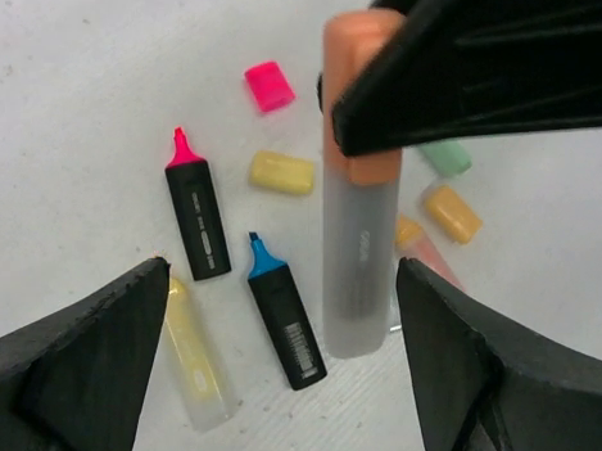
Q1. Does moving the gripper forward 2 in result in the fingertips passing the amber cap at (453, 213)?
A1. no

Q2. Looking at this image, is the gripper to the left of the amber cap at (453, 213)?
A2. yes

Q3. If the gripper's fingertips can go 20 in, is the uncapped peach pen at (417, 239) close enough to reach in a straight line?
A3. yes

